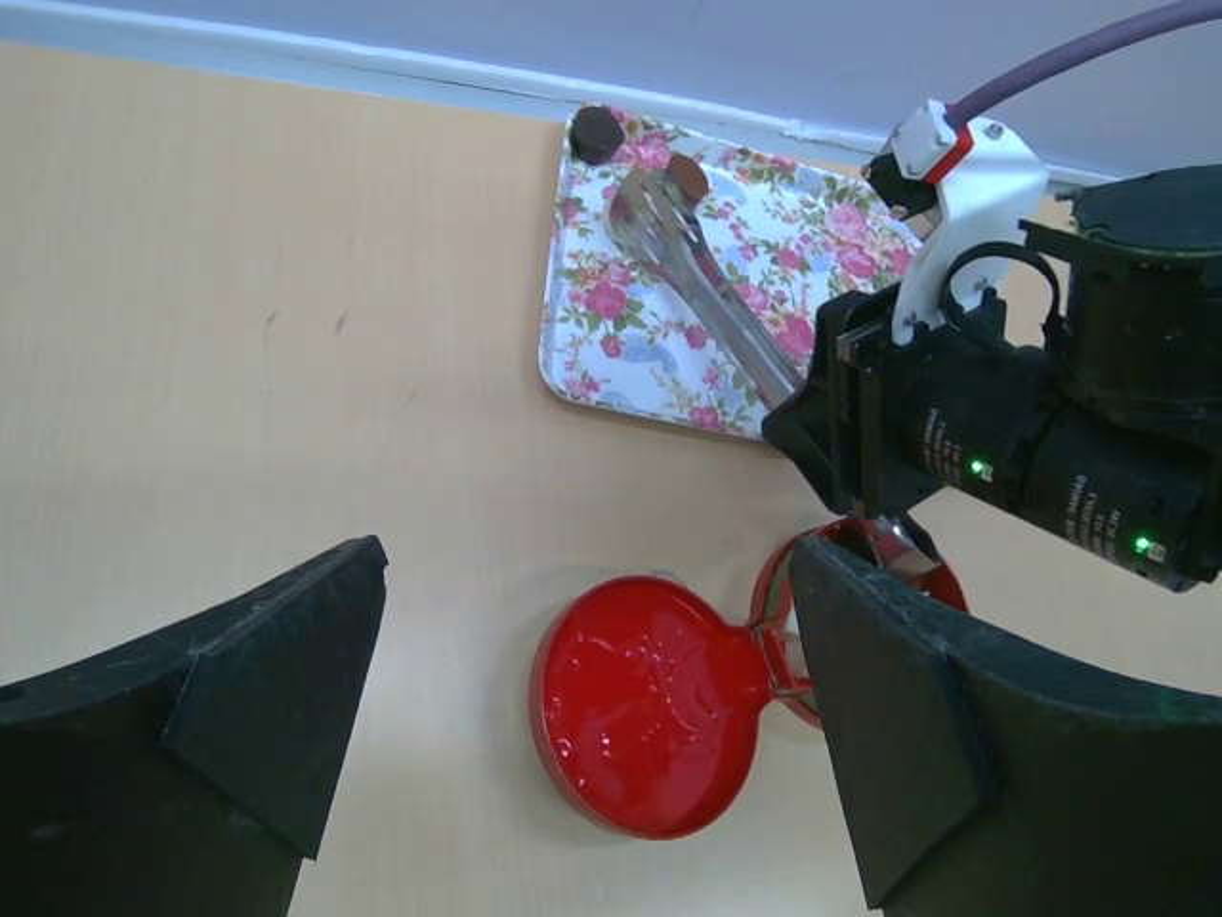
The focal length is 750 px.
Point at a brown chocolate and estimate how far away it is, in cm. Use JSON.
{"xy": [684, 182], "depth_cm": 46.5}
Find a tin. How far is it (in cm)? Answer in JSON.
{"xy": [944, 583], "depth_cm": 39.4}
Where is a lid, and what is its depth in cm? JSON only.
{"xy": [650, 703], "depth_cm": 33.5}
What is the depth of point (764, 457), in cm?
42.9
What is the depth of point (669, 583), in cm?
35.1
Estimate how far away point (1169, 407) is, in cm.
20.5
